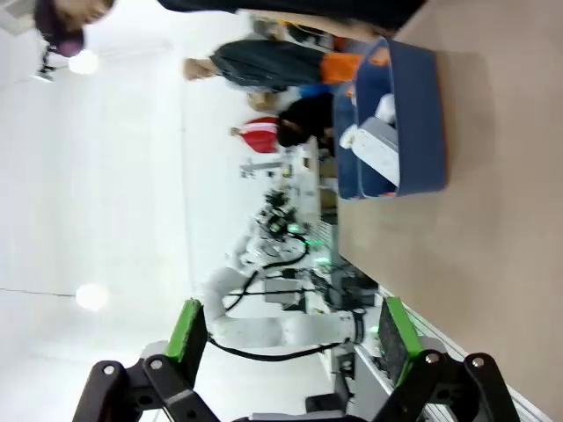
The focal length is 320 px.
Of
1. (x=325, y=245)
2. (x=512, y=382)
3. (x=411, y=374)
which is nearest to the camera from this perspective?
(x=411, y=374)

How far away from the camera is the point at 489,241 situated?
0.373 m

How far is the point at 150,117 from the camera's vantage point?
4484 millimetres

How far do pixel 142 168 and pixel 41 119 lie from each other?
6.769 ft

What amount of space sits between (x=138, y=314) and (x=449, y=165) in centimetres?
520.9

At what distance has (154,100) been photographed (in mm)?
4471

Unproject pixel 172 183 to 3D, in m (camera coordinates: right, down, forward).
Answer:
(-1.673, -0.520, 4.658)

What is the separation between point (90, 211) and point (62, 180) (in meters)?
0.699

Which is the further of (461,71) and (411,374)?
(461,71)

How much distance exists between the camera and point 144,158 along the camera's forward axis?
4521mm

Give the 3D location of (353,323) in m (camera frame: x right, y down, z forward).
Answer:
(0.266, 0.400, 1.131)

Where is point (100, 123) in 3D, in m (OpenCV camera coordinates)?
(-2.850, -1.473, 4.290)

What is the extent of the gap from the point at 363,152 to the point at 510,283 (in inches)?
13.04

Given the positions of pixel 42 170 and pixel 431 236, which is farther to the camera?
pixel 42 170

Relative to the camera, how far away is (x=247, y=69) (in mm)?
2000

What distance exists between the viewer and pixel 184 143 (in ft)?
15.430

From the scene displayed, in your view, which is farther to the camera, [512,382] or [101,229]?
[101,229]

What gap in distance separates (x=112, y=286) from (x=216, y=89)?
11.756 feet

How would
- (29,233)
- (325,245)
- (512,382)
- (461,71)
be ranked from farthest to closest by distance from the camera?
(29,233)
(325,245)
(461,71)
(512,382)

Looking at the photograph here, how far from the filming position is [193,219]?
4825 mm

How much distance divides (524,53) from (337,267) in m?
1.979

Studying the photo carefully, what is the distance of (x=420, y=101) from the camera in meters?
0.457

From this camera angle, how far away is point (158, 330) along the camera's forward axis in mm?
4757
